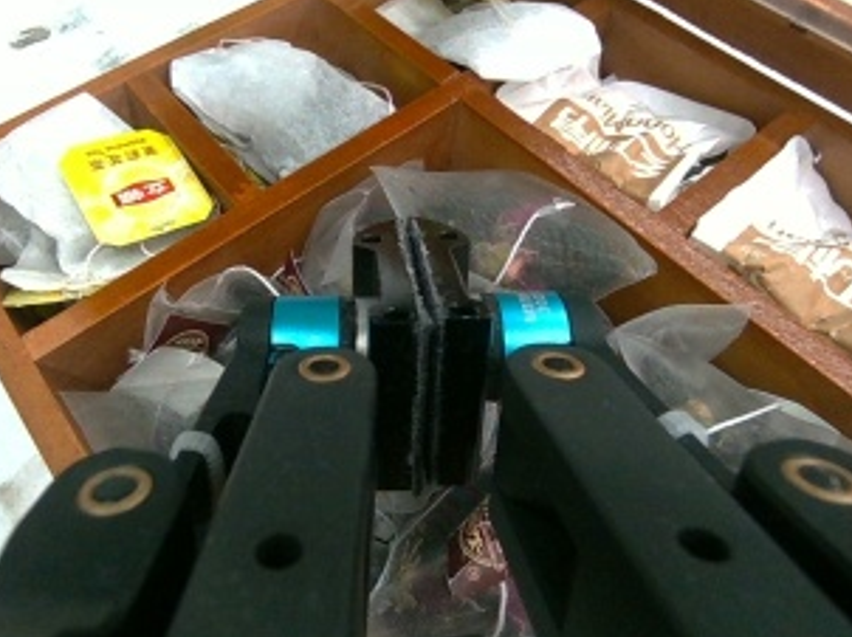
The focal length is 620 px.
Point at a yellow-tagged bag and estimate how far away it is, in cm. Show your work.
Position in the image: (142, 195)
Opposite edges: (81, 202), (188, 167)
Span in the image = √((188 - 81)² + (202 - 167)²) = 113 px
Physical span ≈ 2.6 cm
Depth = focal length · physical span / span in the image = 620 · 2.6 / 113 = 14.3 cm
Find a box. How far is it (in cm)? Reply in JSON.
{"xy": [452, 131], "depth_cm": 16.1}
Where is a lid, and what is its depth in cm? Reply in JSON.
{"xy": [796, 18], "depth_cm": 14.8}
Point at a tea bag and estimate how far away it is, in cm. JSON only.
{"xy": [283, 105], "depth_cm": 15.9}
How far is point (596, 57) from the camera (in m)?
0.169
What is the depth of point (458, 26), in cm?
17.7
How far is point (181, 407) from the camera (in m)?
0.129
